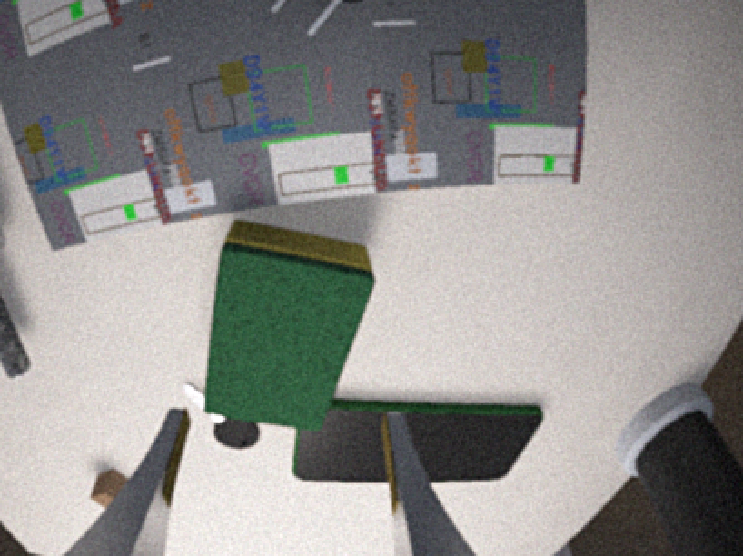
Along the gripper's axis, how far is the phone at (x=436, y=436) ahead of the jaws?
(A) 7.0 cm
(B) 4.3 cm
(A) 7.0 cm
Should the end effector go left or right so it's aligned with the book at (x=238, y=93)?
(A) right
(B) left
(B) left
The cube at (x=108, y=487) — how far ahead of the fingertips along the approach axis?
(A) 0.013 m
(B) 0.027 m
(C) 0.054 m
(C) 0.054 m
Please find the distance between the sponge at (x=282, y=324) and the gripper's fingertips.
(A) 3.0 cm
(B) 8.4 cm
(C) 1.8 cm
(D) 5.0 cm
(D) 5.0 cm
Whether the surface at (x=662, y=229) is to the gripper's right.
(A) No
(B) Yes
(B) Yes
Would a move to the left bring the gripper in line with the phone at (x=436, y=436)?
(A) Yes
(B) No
(B) No
